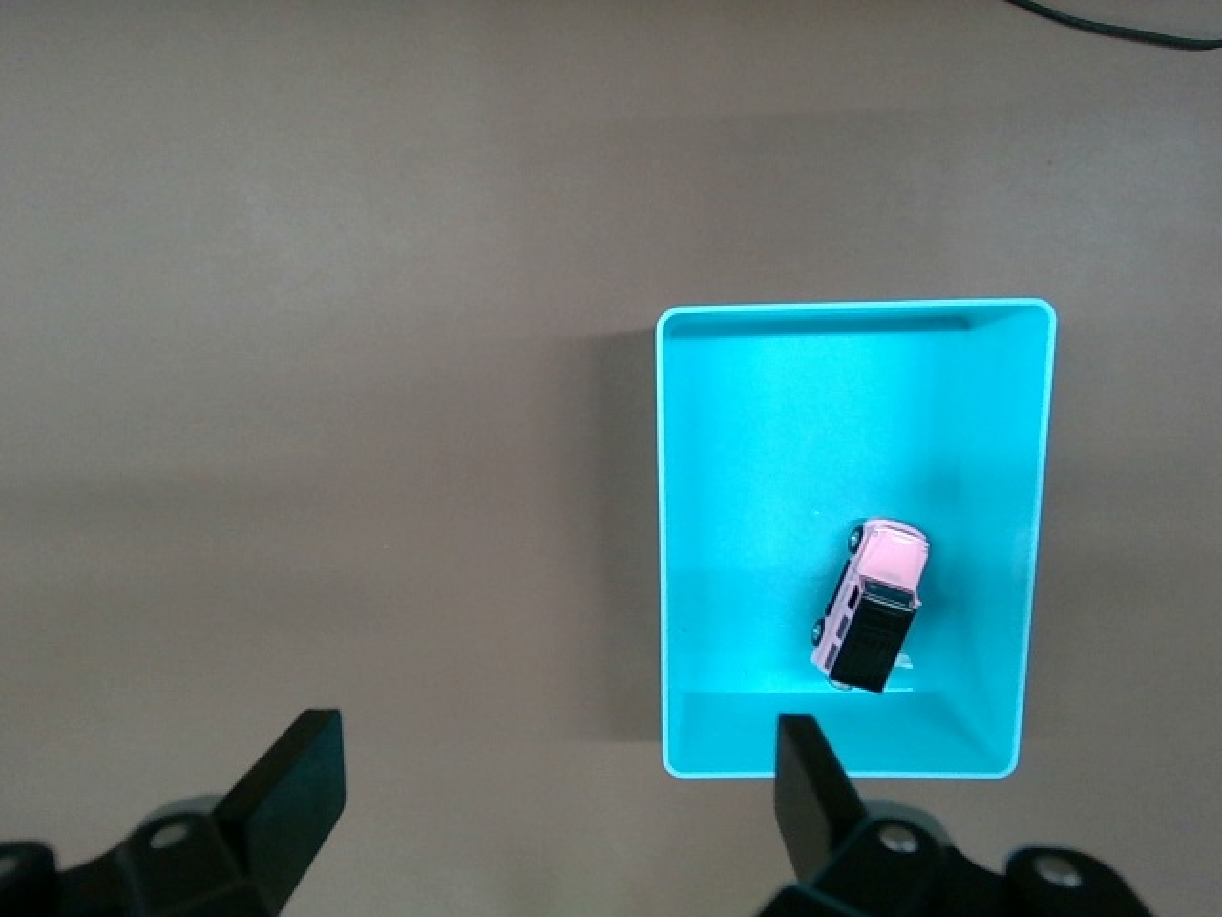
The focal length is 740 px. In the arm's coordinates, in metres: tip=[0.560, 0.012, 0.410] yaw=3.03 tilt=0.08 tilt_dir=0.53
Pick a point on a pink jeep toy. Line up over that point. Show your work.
Pink jeep toy: at (860, 635)
Going straight down, the gripper lands at: (631, 450)
Gap right in the picture ≈ 0.169 m
Gap up in the picture ≈ -0.132 m
Picture right, in the arm's axes = (cos(yaw), sin(yaw)) = (cos(3.03), sin(3.03)) = (-0.994, 0.111)
Picture up, in the arm's axes = (-sin(yaw), cos(yaw)) = (-0.111, -0.994)
Move = gap right · picture right + gap up · picture up = 0.169 · (-0.994, 0.111) + (-0.132) · (-0.111, -0.994) = (-0.153, 0.150) m
New position = tip + move = (0.560, 0.012) + (-0.153, 0.150) = (0.407, 0.162) m
Distance to move = √((-0.153)² + 0.150²) = 0.214 m
Lined up before moving (within 0.02 m)? 0.214 ≥ 0.02, so no
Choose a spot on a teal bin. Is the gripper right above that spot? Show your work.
Teal bin: at (812, 419)
Going straight down, the gripper lands at: (631, 450)
Gap right in the picture ≈ 0.137 m
Gap up in the picture ≈ 0.022 m
Picture right, in the arm's axes = (cos(yaw), sin(yaw)) = (cos(3.03), sin(3.03)) = (-0.994, 0.111)
Picture up, in the arm's axes = (-sin(yaw), cos(yaw)) = (-0.111, -0.994)
Move = gap right · picture right + gap up · picture up = 0.137 · (-0.994, 0.111) + 0.022 · (-0.111, -0.994) = (-0.139, -0.007) m
New position = tip + move = (0.560, 0.012) + (-0.139, -0.007) = (0.421, 0.005) m
Distance to move = √((-0.139)² + (-0.007)²) = 0.139 m
Lined up (within 0.02 m)? 0.139 ≥ 0.02, so no
